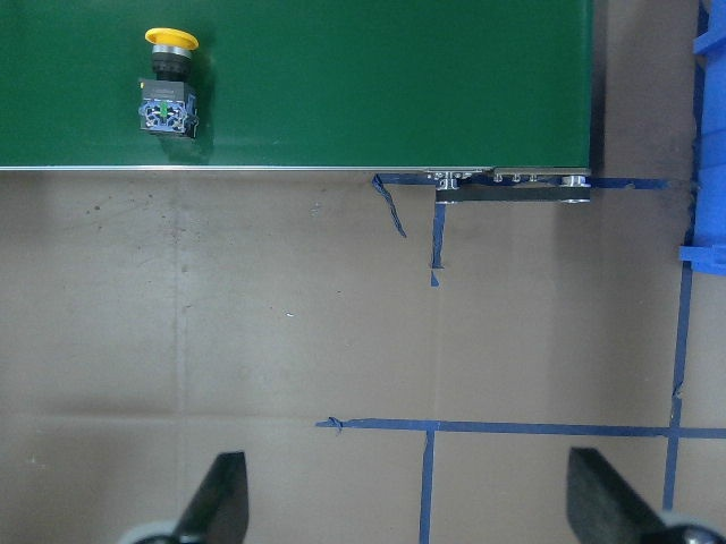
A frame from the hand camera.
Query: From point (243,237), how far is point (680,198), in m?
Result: About 0.418 meters apart.
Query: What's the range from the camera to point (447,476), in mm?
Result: That's 524 millimeters.
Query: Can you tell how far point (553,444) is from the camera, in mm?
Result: About 519 millimeters.
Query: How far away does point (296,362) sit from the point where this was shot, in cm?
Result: The depth is 51.8 centimeters.
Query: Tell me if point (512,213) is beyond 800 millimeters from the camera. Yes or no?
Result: no
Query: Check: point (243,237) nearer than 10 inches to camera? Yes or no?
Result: no
